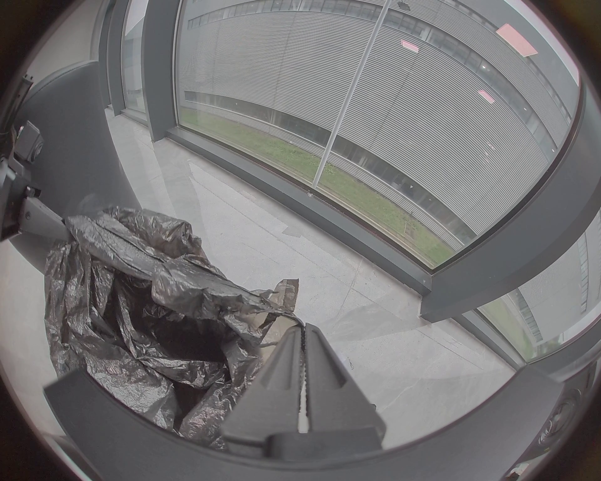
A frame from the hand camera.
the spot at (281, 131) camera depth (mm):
448
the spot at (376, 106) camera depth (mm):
288
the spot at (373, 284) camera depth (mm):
428
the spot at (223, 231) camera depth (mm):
409
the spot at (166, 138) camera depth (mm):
618
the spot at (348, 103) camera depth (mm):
312
